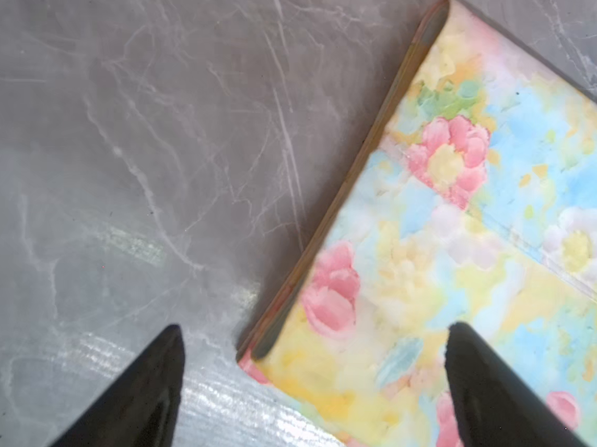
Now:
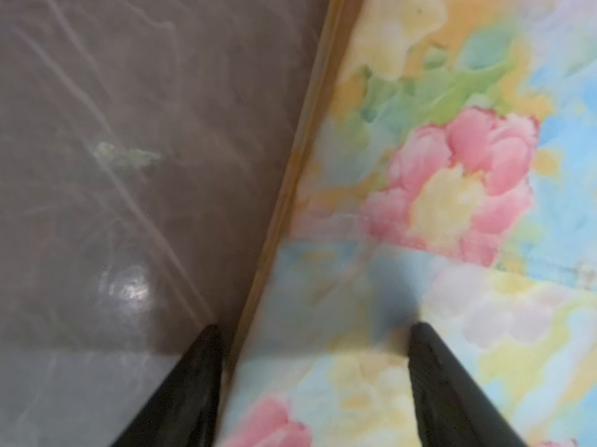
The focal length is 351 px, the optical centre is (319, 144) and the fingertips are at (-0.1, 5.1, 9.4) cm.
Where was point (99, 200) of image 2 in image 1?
[269, 115]
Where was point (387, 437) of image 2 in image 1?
[398, 306]
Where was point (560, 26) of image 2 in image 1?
[497, 87]
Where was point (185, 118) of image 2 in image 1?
[317, 87]
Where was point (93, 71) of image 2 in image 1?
[286, 55]
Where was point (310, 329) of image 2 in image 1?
[372, 208]
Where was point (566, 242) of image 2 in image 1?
[504, 210]
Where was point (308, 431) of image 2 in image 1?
[359, 279]
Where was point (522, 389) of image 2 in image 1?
[477, 304]
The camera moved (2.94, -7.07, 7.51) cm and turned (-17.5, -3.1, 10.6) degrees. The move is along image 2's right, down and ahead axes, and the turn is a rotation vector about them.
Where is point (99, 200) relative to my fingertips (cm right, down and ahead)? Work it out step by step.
Same point in image 1: (269, 115)
Lens distortion: small
Without the rotation = (269, 115) rotated by (17.5, 3.1, -10.6) degrees = (270, 11)
Disparity in y = 11 - 200 = -189 px
Pixels from centre = 11 - 144 = -133 px
Depth = (focal length * move down - pixels from centre * move ahead) / disparity = (351 * (-7.07) - (-133) * 7.51) / (-189) = (-2481.57 - (-998.83)) / (-189) = -1482.74 / (-189) = 7.8 cm
Right of the camera = (x - centre x) * depth / focal length = (99 - 319) * 7.8 / 351 = -4.9 cm
Down from the camera = (y - centre y) * depth / focal length = (200 - 144) * 7.8 / 351 = 1.2 cm
From the fingertips = (right, down, depth) - fingertips = (-4.9, 1.2, 7.8) - (-0.1, 5.1, 9.4) = (-4.8, -3.9, -1.6) cm
Between the fingers? no
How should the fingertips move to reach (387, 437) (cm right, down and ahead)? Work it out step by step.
Same point in image 1: (398, 306)
Lens distortion: small
Without the rotation = (398, 306) rotated by (17.5, 3.1, -10.6) degrees = (428, 173)
Disparity in y = 173 - 437 = -264 px
Pixels from centre = 173 - 144 = 29 px
Depth = (focal length * move down - pixels from centre * move ahead) / disparity = (351 * (-7.07) - 29 * 7.51) / (-264) = (-2481.57 - 217.79) / (-264) = -2699.36 / (-264) = 10.2 cm
Right of the camera ≈ 2.0 cm
Down from the camera ≈ 8.0 cm
From the fingertips = (right, down, depth) - fingertips = (2.0, 8.0, 10.2) - (-0.1, 5.1, 9.4) = (2.1, 2.9, 0.8) cm
Between the fingers? no
